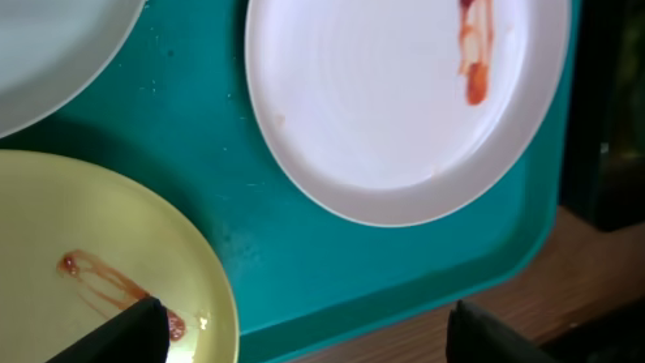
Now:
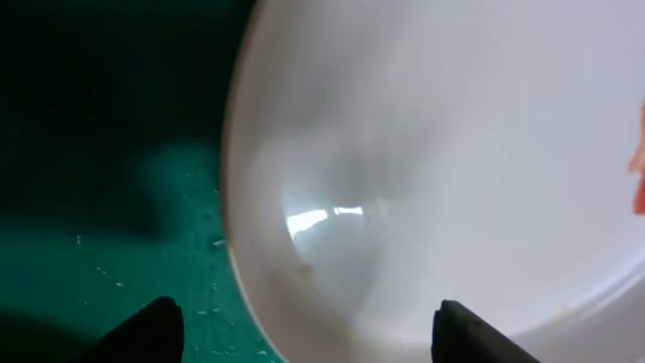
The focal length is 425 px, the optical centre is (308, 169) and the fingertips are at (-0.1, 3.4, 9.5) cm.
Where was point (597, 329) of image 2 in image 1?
[457, 180]
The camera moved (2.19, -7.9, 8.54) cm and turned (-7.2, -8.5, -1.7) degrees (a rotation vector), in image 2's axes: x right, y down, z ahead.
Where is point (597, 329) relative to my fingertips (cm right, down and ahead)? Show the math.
Match in image 1: (457, 180)
Lens distortion: small
With the camera's turn undone = (457, 180) rotated by (7.2, 8.5, 1.7) degrees = (534, 131)
Shift in y = 131 − 329 = -198 px
Pixels from centre = 131 − 169 = -38 px
Depth = (focal length × move down − pixels from centre × move ahead) ÷ shift = (425 × (-7.9) − (-38) × 8.54) ÷ (-198) = (-3357.5 − (-324.52)) ÷ (-198) = -3032.98 ÷ (-198) = 15.3 cm
Right of the camera ≈ 10.5 cm
Down from the camera ≈ 5.9 cm
From the fingertips = (right, down, depth) − fingertips = (10.5, 5.9, 15.3) − (-0.1, 3.4, 9.5) = (10.6, 2.5, 5.8) cm
Would closing now pinch that exact spot? no
